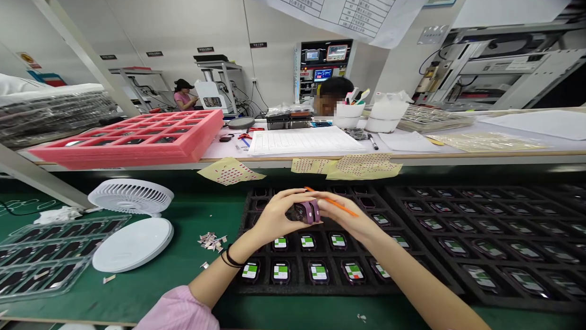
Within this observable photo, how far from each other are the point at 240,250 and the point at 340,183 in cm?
44.8

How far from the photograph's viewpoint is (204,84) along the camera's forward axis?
1885 millimetres

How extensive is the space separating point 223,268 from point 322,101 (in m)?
1.117

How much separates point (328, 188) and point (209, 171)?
405 mm

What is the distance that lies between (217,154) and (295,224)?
0.970 ft

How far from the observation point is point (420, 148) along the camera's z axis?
1.358 feet

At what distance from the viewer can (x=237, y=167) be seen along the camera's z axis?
39.5cm

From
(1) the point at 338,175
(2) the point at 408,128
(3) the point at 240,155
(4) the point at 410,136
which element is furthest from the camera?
(2) the point at 408,128

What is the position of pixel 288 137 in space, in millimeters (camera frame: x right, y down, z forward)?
(-15, -116, 476)

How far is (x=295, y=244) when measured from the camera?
366mm

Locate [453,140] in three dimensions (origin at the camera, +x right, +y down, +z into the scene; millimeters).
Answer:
(437, -89, 468)

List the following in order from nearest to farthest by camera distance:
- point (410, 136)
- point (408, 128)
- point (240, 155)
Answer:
point (240, 155), point (410, 136), point (408, 128)

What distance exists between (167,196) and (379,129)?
2.263 feet

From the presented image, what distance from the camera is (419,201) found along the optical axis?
20.43 inches

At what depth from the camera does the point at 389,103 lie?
471 mm

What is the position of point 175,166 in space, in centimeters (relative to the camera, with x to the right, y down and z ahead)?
(-33.3, 0.7, 38.8)

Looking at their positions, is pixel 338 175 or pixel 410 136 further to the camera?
pixel 410 136

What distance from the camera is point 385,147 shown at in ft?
1.385

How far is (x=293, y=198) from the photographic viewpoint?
0.838 feet

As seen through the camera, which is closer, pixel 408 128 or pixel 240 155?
pixel 240 155

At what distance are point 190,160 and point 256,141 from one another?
192 millimetres

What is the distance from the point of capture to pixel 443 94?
4.101 feet

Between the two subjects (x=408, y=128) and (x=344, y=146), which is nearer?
(x=344, y=146)
